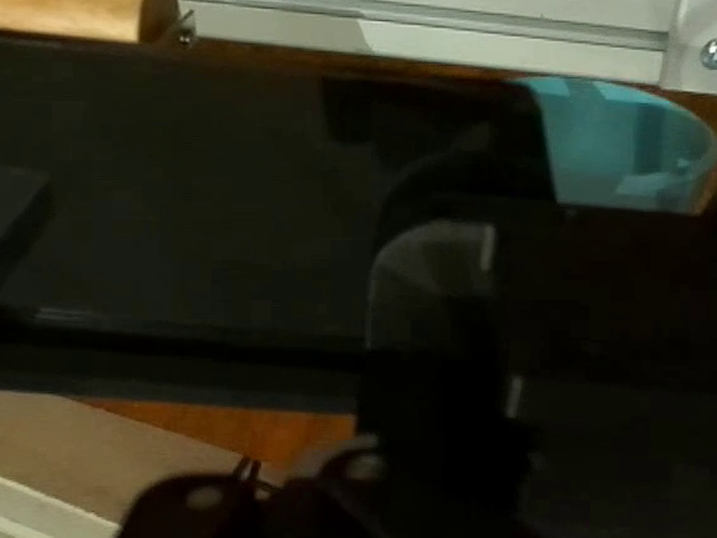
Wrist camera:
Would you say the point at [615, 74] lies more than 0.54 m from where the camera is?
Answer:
No
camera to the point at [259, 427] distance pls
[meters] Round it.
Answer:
0.59
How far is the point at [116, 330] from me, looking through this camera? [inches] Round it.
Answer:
8
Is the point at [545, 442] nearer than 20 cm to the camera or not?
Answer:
Yes
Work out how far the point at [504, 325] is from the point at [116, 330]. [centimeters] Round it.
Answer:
9
